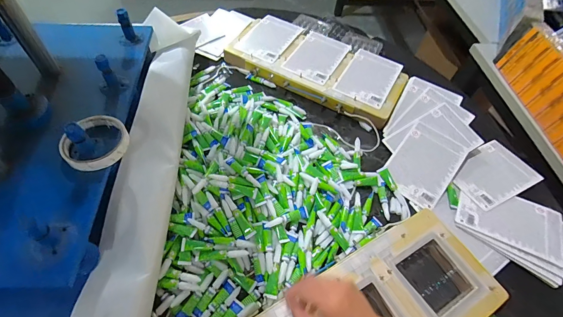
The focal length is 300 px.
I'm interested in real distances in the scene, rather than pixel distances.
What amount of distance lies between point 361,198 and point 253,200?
0.666ft

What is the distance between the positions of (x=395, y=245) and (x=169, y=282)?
1.181 ft

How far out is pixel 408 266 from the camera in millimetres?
489

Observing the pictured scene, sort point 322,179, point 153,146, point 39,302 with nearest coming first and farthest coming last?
point 39,302
point 153,146
point 322,179

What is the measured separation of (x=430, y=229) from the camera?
520mm

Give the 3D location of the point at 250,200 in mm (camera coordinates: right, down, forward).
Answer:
(-54, 72, 525)

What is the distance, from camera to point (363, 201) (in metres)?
0.568

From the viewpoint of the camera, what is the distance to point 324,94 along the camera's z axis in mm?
689

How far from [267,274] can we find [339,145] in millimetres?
301

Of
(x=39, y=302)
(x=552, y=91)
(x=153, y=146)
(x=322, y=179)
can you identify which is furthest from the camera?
(x=552, y=91)

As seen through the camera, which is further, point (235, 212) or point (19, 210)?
point (235, 212)

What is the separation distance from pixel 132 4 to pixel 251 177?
99.19 inches

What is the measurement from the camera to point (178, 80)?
1.954ft

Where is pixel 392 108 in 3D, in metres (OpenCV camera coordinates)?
(0.241, -0.109, 0.675)

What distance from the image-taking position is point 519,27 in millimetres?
803

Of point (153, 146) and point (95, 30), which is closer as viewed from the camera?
point (153, 146)

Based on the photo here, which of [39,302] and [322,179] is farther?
[322,179]

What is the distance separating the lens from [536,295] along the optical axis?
1.688ft

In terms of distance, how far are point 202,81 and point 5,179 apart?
1.418 ft

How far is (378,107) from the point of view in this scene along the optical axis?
67.1cm

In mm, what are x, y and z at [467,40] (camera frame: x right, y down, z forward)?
(601, -384, 1015)

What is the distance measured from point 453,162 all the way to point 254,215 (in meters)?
0.410

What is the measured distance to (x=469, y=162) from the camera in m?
0.643
